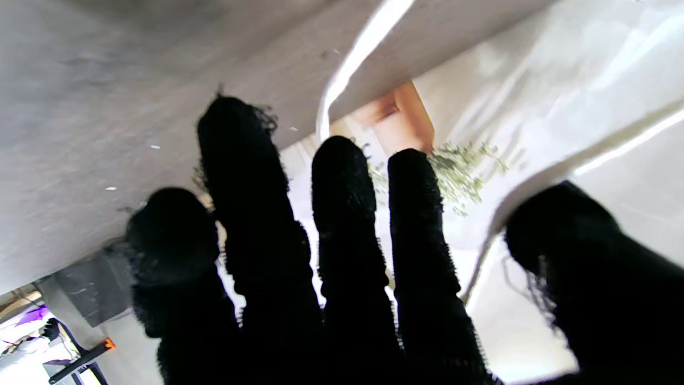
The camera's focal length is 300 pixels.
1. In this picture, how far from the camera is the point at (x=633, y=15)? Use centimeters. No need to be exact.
44cm
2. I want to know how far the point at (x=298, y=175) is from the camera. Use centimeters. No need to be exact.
48cm
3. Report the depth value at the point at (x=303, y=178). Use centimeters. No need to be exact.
48cm
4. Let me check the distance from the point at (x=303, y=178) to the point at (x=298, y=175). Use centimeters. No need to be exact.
1cm
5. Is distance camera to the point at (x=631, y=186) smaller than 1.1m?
Yes
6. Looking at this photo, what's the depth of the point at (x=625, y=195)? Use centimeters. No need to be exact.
48cm
